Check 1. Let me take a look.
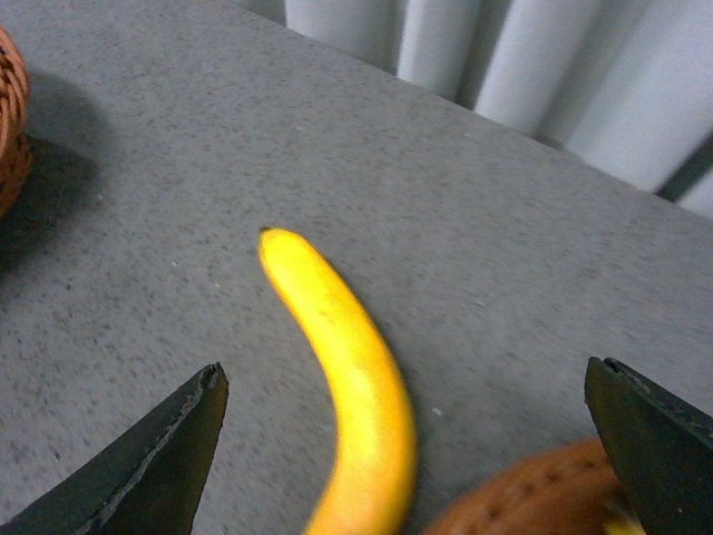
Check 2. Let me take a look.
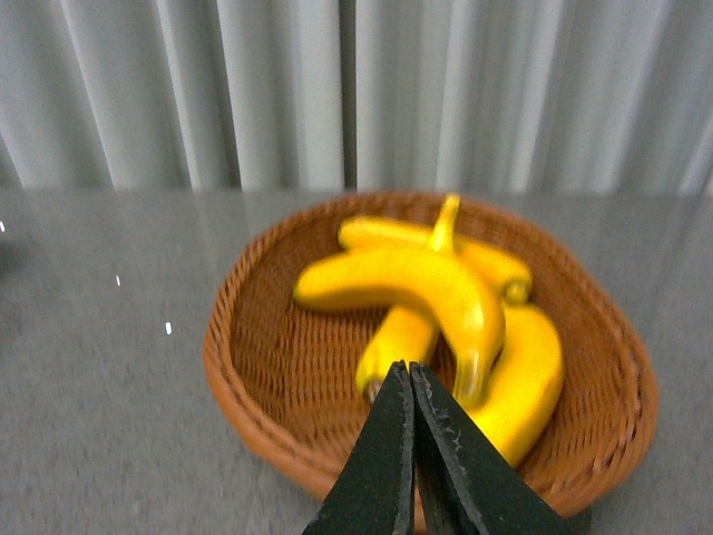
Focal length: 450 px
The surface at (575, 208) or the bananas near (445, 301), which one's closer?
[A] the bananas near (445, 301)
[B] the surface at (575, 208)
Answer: [A] the bananas near (445, 301)
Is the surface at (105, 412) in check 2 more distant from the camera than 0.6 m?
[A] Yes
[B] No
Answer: [B] No
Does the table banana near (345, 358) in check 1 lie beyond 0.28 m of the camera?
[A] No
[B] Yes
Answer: [A] No
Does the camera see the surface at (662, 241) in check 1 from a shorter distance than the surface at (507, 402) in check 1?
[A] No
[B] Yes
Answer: [A] No
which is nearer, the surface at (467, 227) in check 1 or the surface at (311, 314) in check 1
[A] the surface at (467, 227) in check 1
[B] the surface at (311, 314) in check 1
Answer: [B] the surface at (311, 314) in check 1
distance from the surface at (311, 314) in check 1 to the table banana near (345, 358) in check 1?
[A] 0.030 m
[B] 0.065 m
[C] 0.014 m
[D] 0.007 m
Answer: [A] 0.030 m
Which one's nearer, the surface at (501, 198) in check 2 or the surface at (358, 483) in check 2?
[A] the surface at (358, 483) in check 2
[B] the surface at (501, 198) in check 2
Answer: [A] the surface at (358, 483) in check 2
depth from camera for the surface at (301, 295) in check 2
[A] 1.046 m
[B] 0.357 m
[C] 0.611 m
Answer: [B] 0.357 m
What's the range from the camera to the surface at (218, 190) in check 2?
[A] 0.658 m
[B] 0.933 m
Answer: [A] 0.658 m
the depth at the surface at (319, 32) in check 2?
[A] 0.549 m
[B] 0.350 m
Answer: [A] 0.549 m
